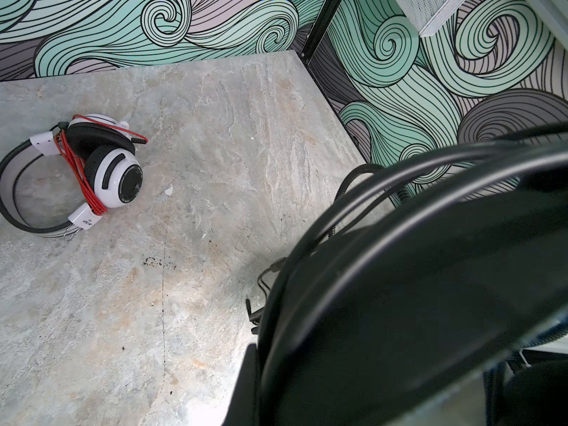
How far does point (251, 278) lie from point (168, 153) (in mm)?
310

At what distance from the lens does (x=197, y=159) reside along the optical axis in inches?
20.76

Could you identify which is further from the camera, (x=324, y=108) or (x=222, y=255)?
(x=324, y=108)

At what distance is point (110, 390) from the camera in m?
0.33

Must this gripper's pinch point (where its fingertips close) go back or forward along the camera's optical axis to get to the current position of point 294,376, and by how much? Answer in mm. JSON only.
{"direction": "back", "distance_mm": 33}

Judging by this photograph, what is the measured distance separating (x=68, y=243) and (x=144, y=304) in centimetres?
16.1

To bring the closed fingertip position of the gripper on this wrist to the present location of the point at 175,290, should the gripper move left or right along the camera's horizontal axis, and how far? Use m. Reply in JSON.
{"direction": "left", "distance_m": 0.190}

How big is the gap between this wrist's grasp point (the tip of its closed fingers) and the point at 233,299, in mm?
387

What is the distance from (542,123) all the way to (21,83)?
3.374 ft

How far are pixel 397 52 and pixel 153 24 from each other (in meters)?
0.60

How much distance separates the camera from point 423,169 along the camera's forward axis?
0.270 ft

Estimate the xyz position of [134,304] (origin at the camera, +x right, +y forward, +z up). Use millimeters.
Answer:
(-256, 383, -147)

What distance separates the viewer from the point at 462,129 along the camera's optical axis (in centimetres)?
62.2

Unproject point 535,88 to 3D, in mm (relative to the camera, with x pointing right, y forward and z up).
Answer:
(482, 515, 224)

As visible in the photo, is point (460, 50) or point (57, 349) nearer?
point (57, 349)

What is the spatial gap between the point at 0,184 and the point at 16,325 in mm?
207

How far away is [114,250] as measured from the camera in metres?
0.40

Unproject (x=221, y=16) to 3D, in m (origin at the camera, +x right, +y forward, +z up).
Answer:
(-0.160, 0.599, 0.460)

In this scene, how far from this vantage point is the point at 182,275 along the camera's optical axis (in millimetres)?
431

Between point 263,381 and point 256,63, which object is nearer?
point 263,381

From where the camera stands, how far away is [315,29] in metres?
0.80

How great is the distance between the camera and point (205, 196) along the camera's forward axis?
50.4 cm

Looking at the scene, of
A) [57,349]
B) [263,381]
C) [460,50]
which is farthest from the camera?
[460,50]

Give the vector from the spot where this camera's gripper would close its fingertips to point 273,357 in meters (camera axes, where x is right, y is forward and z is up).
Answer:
(0.006, -0.029, 0.017)

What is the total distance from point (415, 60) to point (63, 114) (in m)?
0.81

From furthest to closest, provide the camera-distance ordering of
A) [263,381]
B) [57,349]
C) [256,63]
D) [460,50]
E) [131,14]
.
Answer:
[256,63] > [460,50] > [131,14] > [57,349] > [263,381]

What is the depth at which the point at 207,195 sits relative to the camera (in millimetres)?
507
